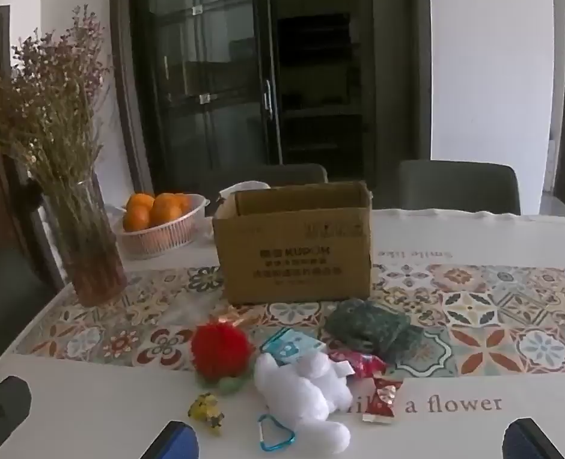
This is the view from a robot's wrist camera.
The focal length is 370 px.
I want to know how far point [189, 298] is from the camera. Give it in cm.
It's 64.0 cm away.
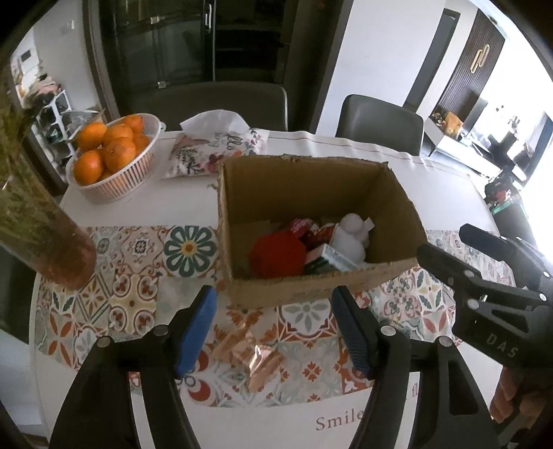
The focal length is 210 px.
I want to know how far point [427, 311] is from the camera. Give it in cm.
It's 31.7 cm away.
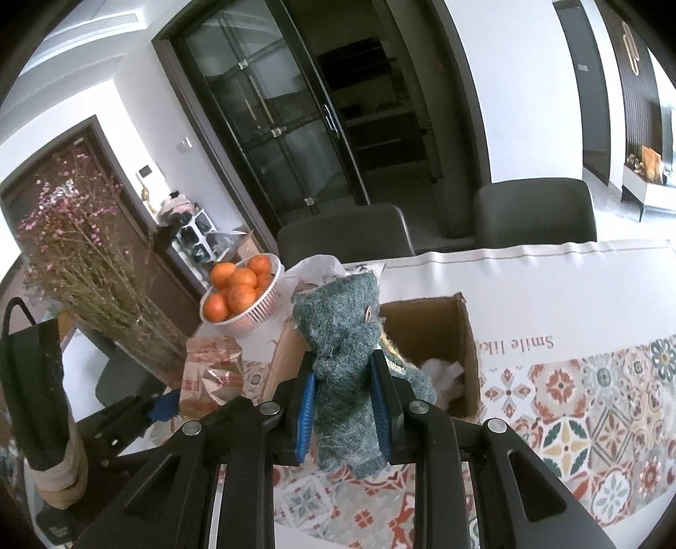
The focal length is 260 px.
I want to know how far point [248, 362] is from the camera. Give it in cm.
It's 53.2 cm away.
